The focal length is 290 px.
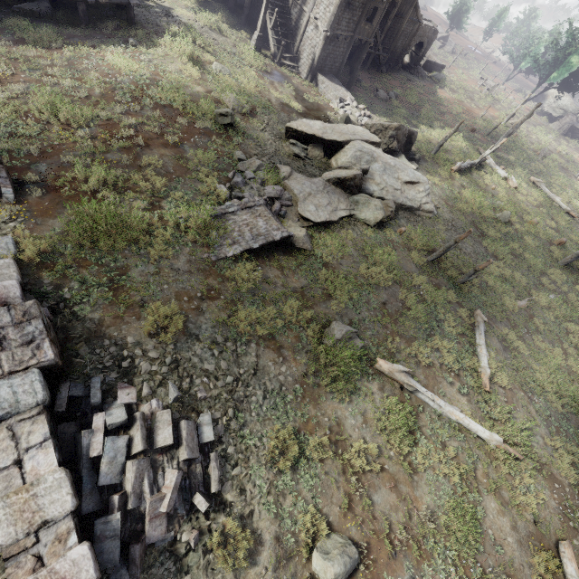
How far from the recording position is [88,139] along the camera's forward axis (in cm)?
1034

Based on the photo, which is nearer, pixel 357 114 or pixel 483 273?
pixel 483 273

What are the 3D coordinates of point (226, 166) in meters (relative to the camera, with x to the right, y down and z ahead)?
(-2.72, -5.35, 12.54)

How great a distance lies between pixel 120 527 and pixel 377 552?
17.5 ft

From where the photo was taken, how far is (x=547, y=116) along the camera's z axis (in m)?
50.8

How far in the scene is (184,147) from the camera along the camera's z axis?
1185cm

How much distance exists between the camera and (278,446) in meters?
6.95

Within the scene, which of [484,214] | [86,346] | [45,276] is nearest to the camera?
[86,346]

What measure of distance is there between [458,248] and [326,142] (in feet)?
30.9

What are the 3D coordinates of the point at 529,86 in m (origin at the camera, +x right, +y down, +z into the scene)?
(60.36, -51.04, 72.75)

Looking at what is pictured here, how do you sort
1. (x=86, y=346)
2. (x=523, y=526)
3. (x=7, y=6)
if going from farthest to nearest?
1. (x=7, y=6)
2. (x=523, y=526)
3. (x=86, y=346)

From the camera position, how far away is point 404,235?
14578 millimetres

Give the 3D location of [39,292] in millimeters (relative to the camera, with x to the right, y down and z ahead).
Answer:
(-5633, 71, 6520)

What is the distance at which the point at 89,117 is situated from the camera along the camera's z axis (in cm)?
1099

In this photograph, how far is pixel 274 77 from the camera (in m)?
21.3

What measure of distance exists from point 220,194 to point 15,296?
279 inches

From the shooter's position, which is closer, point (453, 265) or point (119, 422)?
point (119, 422)

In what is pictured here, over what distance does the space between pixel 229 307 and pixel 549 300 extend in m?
18.6

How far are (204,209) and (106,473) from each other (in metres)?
7.12

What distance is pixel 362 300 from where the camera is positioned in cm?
1075

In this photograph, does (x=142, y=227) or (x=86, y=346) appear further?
(x=142, y=227)

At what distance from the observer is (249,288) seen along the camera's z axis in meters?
9.38

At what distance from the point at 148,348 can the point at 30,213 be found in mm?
5111
